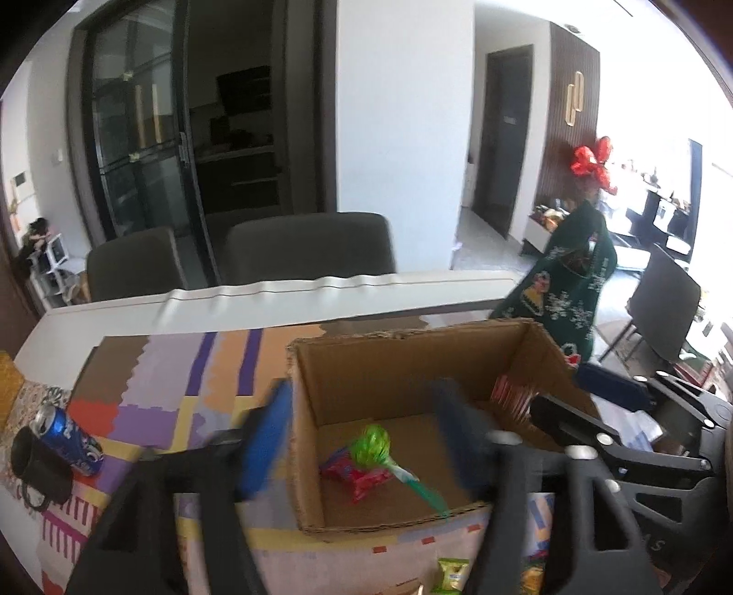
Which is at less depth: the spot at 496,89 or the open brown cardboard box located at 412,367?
the open brown cardboard box located at 412,367
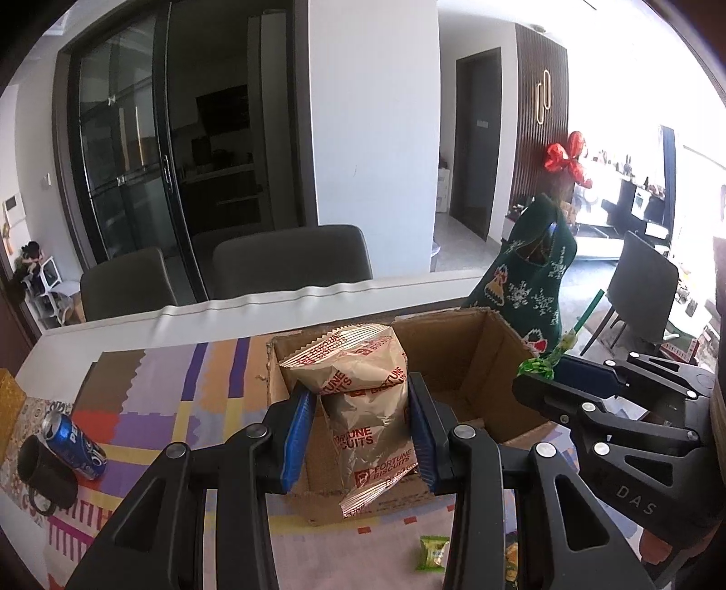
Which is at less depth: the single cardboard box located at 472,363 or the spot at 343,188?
the single cardboard box located at 472,363
